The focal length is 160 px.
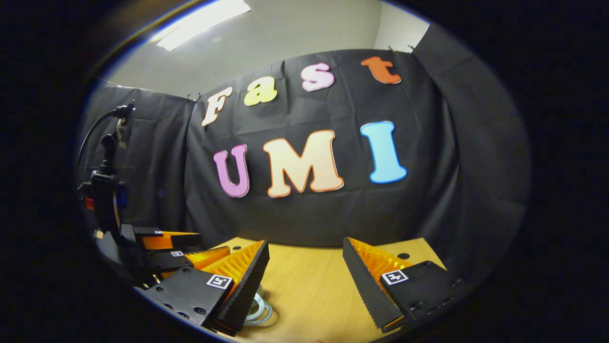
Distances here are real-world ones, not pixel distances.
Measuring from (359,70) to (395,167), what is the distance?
2.282 feet

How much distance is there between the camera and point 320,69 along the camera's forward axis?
2.472 feet

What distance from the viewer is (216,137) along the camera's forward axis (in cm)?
90.0

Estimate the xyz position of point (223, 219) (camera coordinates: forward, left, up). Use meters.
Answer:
(0.901, 0.560, -0.343)

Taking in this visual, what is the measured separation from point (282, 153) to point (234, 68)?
1.24m

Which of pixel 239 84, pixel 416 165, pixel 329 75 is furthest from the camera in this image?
pixel 239 84

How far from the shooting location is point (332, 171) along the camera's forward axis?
728 millimetres

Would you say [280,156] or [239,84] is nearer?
[280,156]

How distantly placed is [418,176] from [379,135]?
0.31 m

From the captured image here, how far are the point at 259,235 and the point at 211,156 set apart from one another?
66.9cm

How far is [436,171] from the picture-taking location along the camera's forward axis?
0.59 metres

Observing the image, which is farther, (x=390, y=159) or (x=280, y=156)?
(x=280, y=156)

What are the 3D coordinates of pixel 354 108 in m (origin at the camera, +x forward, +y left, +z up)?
(0.710, -0.262, 0.403)

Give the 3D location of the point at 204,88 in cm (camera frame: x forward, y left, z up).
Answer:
(111.0, 108.3, 106.1)

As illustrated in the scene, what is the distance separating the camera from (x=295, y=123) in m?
0.78

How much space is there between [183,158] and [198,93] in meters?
0.85

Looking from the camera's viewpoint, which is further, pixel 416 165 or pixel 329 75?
pixel 329 75

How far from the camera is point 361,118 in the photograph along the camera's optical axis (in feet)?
2.30

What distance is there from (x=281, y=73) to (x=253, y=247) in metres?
1.11

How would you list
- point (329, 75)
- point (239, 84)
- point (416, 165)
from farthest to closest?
point (239, 84)
point (329, 75)
point (416, 165)

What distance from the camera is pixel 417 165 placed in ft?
2.01

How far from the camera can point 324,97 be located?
0.76 m

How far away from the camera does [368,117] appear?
0.69 meters
